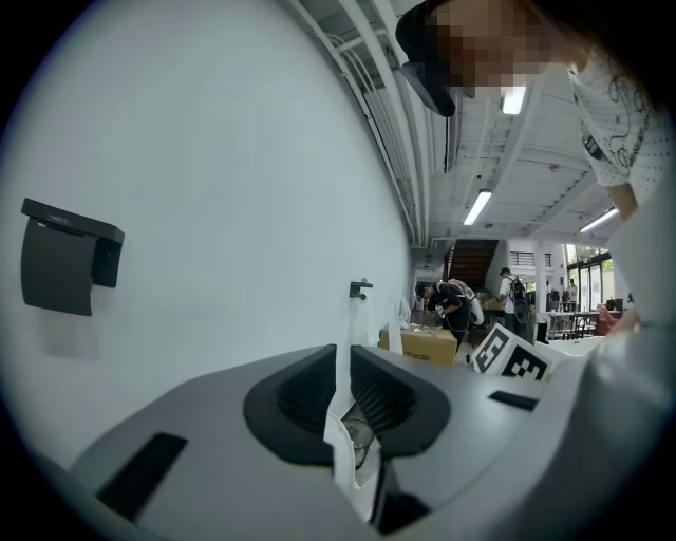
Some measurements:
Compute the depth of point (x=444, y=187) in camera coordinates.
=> 2.200 m
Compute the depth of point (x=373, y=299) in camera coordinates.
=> 1.410 m
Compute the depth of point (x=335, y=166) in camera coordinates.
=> 0.774 m
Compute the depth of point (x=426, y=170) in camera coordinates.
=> 1.548 m
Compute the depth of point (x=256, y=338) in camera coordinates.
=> 0.423 m
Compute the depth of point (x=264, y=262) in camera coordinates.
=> 0.453 m
